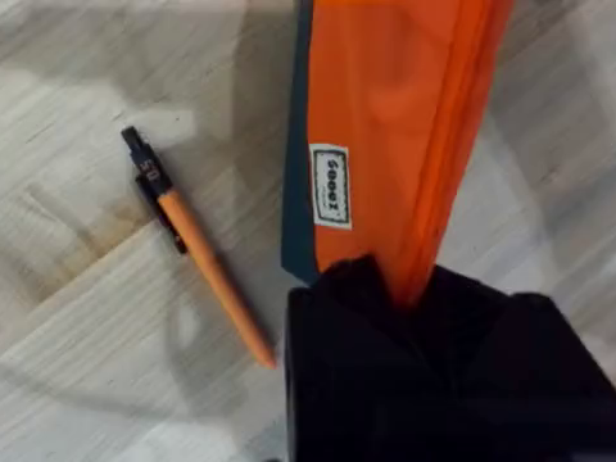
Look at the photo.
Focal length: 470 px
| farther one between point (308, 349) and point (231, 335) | Point (231, 335). |
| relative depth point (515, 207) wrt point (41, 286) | 77 mm. |
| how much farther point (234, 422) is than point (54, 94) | 65 mm. |
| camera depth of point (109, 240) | 221 mm. |
